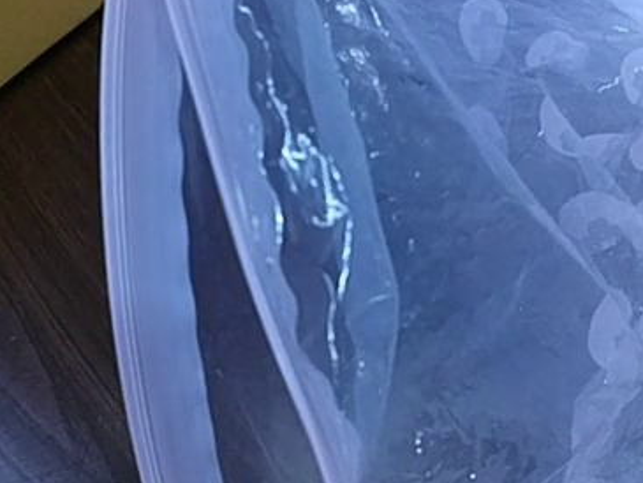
Q: In this picture, how far from the camera is point [488, 122]? Give it in meters. Digits only.
A: 0.321
Q: What's nearer the camera in this picture, point [414, 230] or point [88, 397]?
A: point [88, 397]
Q: Give me the depth of point [73, 175]. Give it in meters. Digits only.
A: 0.278
Q: Let me know the depth of point [499, 392]. Give it in meters. Digits only.
A: 0.274
Q: Please determine how far apart point [414, 230] and point [88, 397] are. Give it in meters. Digits only.
A: 0.175
